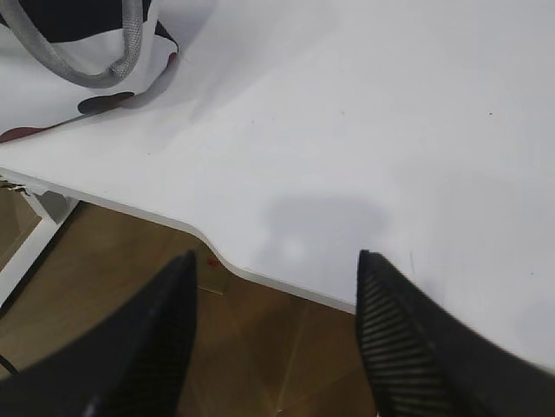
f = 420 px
Query: Which way is the bag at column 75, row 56 from the gripper, left or right?
A) left B) right
Result: A)
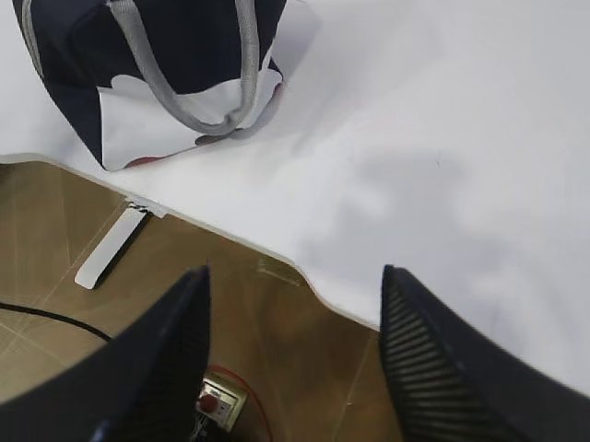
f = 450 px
Query: Which way is the bag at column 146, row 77 from the gripper, left or right?
A) right B) left
Result: B)
